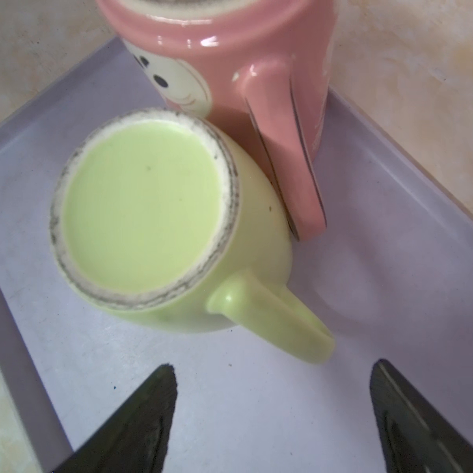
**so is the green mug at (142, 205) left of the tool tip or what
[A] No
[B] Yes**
[B]

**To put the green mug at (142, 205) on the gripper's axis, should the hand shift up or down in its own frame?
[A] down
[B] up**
[B]

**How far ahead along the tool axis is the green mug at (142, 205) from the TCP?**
0.010 meters.

